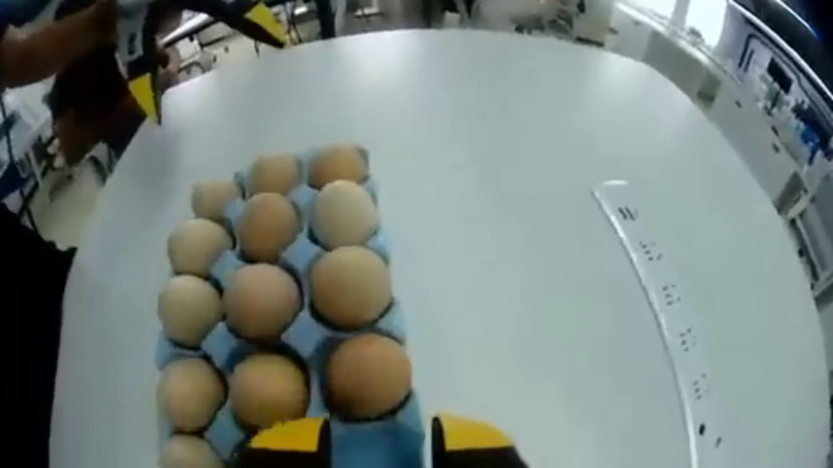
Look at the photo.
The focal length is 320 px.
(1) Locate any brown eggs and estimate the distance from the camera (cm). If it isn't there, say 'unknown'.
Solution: 348,284, 14 cm
